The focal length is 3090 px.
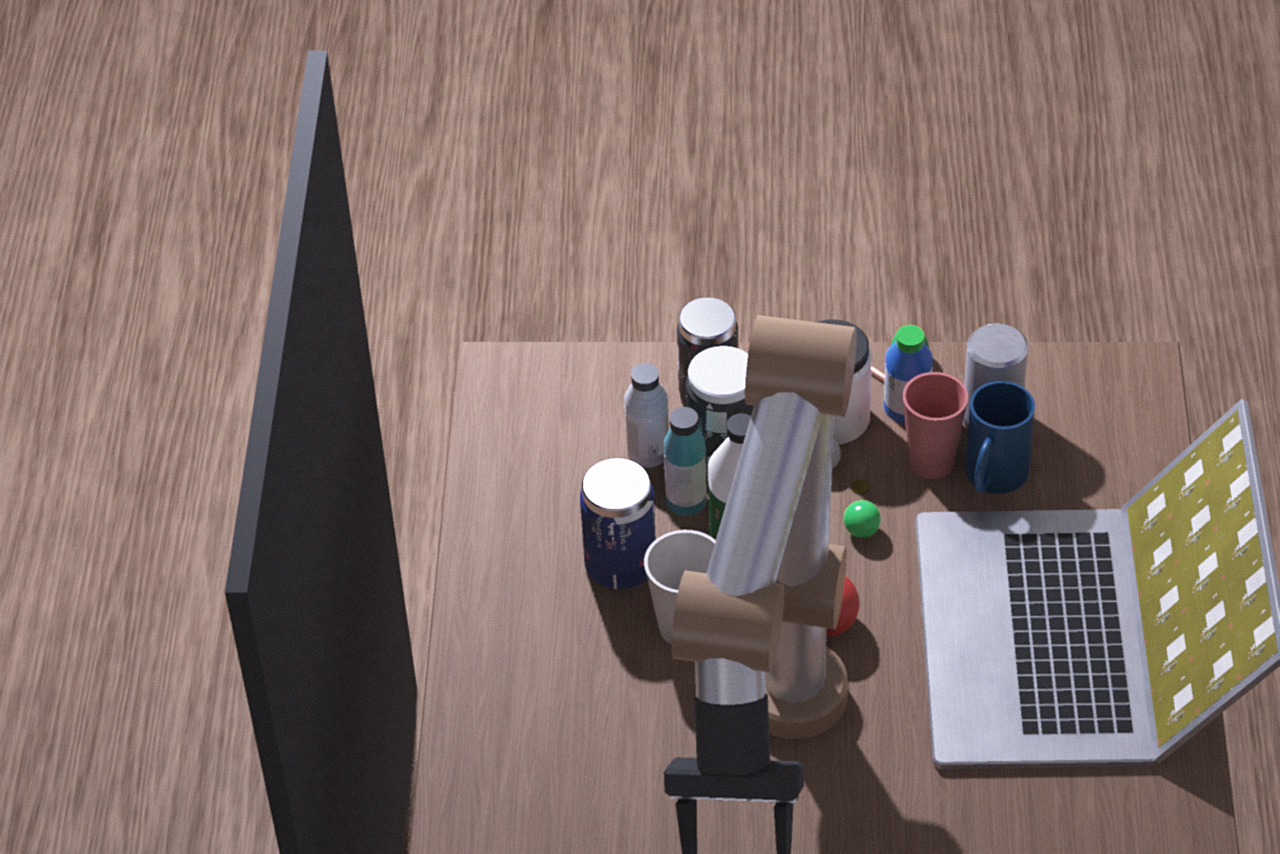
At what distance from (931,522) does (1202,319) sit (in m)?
1.267

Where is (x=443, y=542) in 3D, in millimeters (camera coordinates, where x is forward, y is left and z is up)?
(3332, 212, -125)

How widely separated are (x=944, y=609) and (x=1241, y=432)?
357mm

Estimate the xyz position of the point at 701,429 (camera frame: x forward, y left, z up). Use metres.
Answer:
(3.317, -0.066, -0.003)

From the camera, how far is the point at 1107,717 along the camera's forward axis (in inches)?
123.38

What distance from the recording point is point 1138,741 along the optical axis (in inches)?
122.58

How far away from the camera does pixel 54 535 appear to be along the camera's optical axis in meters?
4.247

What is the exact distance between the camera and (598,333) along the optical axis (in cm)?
447.0

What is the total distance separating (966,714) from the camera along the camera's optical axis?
3143mm

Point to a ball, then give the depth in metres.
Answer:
[862, 519], 3.290 metres

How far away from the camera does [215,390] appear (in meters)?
4.419

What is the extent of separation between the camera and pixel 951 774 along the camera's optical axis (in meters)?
3.108

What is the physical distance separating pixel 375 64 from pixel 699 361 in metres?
1.720

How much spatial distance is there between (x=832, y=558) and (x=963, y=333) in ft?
4.902

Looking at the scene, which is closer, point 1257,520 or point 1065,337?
point 1257,520

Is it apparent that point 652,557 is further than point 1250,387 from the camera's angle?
No

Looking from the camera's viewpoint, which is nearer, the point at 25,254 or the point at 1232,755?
the point at 1232,755

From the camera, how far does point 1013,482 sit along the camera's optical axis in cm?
334.4
